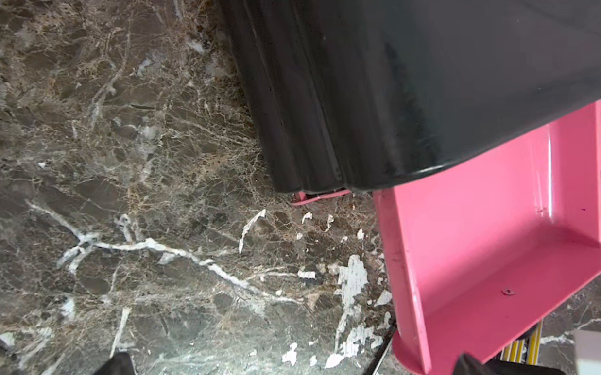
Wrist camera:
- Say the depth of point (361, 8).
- About 5.0 in
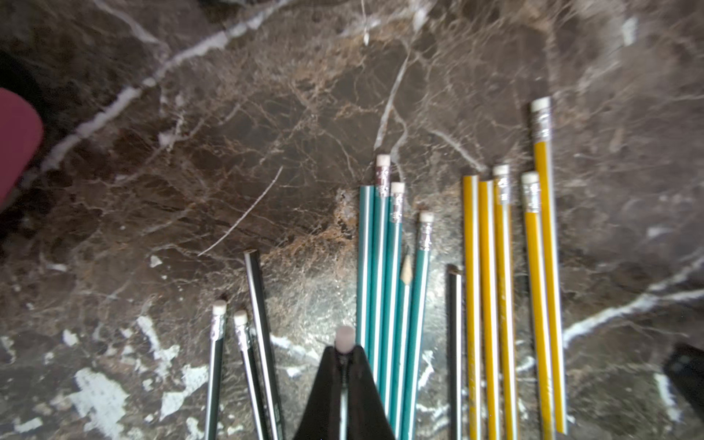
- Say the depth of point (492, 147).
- About 5.1 in
